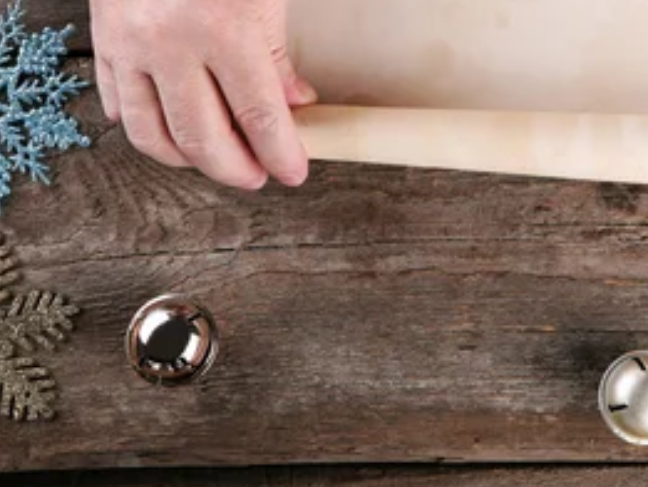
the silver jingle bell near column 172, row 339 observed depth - 77 cm
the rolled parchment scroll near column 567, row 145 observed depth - 75 cm
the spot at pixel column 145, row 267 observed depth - 80 cm
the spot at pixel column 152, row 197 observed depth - 80 cm
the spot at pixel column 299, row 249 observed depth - 80 cm
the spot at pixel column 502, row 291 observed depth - 80 cm
